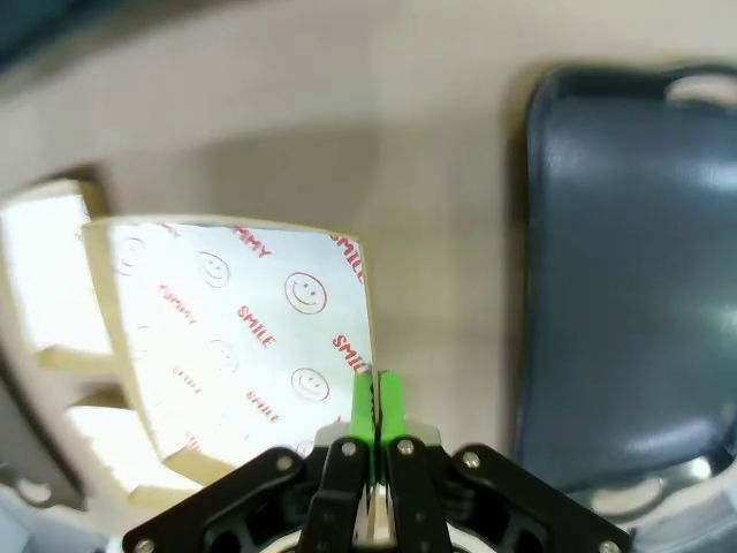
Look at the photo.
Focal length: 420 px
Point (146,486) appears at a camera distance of 37.2cm.
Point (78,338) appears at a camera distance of 29.3cm.
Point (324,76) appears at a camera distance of 20.6cm.
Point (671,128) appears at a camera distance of 19.9cm.
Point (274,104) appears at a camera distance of 21.3cm.
